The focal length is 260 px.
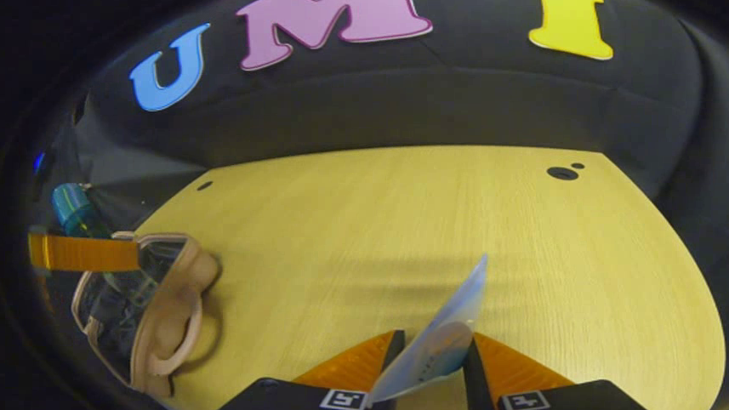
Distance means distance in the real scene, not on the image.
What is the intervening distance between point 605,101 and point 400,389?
59.4 cm

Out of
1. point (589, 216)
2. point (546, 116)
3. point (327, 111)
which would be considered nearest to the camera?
point (589, 216)

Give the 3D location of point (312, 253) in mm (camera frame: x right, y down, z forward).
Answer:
(-63, 62, 294)

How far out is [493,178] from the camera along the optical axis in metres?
0.348

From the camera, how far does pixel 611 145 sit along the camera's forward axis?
0.344 metres

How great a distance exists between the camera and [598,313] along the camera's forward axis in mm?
133

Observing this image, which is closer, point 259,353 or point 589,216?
point 259,353

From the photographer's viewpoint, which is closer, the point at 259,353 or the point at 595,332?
the point at 595,332

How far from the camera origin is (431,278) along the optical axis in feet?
0.733

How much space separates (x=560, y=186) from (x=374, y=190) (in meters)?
0.280

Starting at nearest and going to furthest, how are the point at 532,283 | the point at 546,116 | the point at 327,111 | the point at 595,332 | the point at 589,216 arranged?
the point at 595,332, the point at 532,283, the point at 589,216, the point at 546,116, the point at 327,111

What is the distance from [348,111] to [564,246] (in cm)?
47.9

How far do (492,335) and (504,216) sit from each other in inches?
6.64

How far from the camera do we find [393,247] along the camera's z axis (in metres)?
0.272

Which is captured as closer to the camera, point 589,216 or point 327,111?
point 589,216

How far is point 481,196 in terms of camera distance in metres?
0.314

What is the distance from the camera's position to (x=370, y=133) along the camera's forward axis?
54.9 cm

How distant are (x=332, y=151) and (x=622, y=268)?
0.600m

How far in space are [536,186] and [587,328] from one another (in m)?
0.245

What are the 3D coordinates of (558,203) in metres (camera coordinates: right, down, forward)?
(0.251, -0.014, 0.270)

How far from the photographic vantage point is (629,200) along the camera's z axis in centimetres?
23.8

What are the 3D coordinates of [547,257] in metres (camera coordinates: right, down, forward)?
(0.181, 0.054, 0.205)

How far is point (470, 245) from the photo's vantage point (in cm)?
24.6
